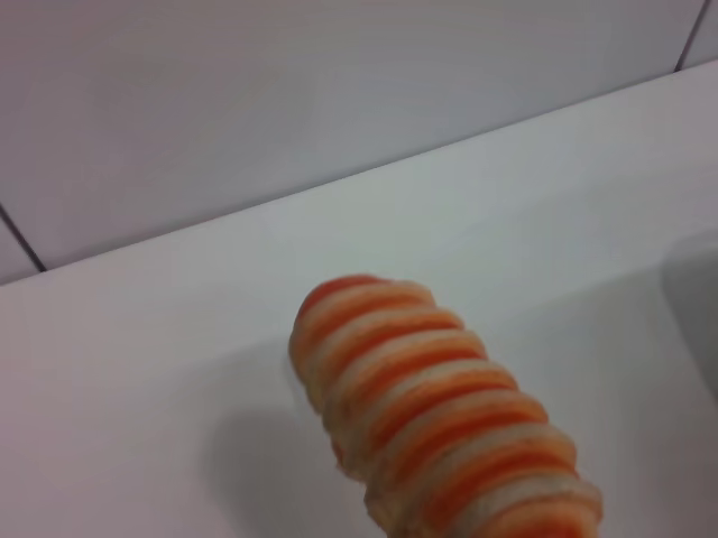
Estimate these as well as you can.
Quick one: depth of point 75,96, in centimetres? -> I'd say 28.5 centimetres.
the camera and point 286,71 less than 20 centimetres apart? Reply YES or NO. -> NO.
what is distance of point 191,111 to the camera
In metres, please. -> It's roughly 0.311 metres from the lens.
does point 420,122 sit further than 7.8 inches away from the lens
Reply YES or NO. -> YES.
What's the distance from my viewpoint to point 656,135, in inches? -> Looks like 15.1 inches.
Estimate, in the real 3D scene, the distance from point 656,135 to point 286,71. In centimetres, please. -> Just about 21.1 centimetres.
